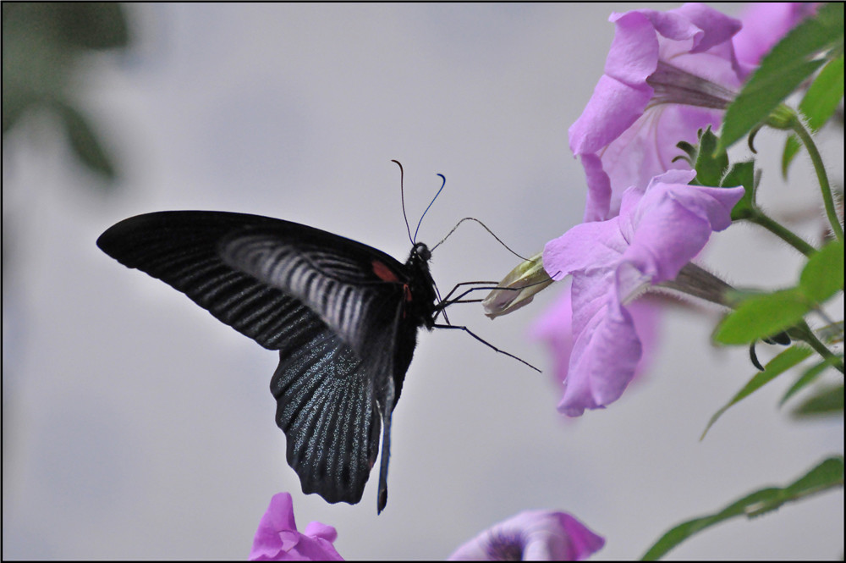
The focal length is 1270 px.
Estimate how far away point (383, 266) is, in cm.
31.4
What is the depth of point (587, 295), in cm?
24.5
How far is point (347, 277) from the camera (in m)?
0.305
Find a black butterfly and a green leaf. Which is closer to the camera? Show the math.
Black butterfly: pixel (303, 320), depth ~ 30.3 cm
Green leaf: pixel (763, 378), depth ~ 25.8 cm
Compare the depths: 25.8 < 30.3
Answer: green leaf
